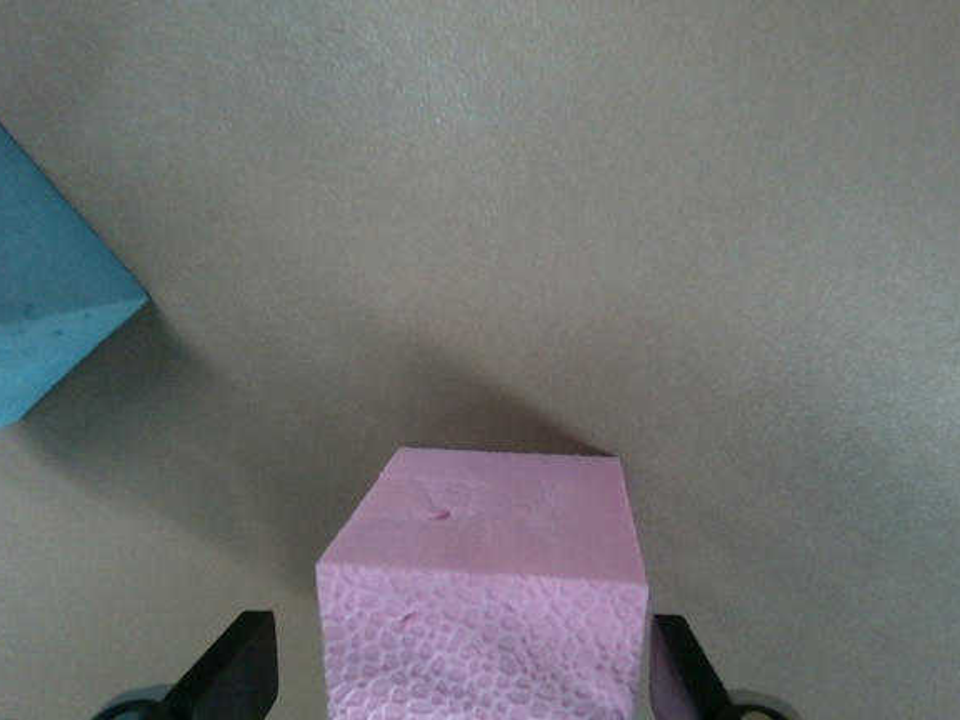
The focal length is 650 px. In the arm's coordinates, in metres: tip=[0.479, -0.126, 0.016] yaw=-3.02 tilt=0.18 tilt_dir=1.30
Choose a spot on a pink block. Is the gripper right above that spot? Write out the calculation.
Pink block: pixel (482, 582)
Where the gripper would land: (463, 651)
Gap right in the picture: about 0.010 m
Gap up in the picture: about 0.041 m
Picture right, in the arm's axes = (cos(yaw), sin(yaw)) = (cos(-3.02), sin(-3.02)) = (-0.993, -0.121)
Picture up, in the arm's axes = (-sin(yaw), cos(yaw)) = (0.121, -0.993)
Move = gap right * picture right + gap up * picture up = 0.010 * (-0.993, -0.121) + 0.041 * (0.121, -0.993) = (-0.005, -0.042) m
Goal = tip + move = (0.479, -0.126) + (-0.005, -0.042) = (0.474, -0.168) m
Distance to move = sqrt((-0.005)^2 + (-0.042)^2) = 0.042 m
Lined up (within 0.02 m)? 0.042 >= 0.02, so no
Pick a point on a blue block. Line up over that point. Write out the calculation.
Blue block: pixel (49, 290)
Where the gripper would land: (463, 651)
Gap right in the picture: about -0.088 m
Gap up in the picture: about 0.092 m
Picture right, in the arm's axes = (cos(yaw), sin(yaw)) = (cos(-3.02), sin(-3.02)) = (-0.993, -0.121)
Picture up, in the arm's axes = (-sin(yaw), cos(yaw)) = (0.121, -0.993)
Move = gap right * picture right + gap up * picture up = -0.088 * (-0.993, -0.121) + 0.092 * (0.121, -0.993) = (0.099, -0.081) m
Goal = tip + move = (0.479, -0.126) + (0.099, -0.081) = (0.578, -0.207) m
Distance to move = sqrt(0.099^2 + (-0.081)^2) = 0.128 m
Lined up before the move (within 0.02 m)? 0.128 >= 0.02, so no
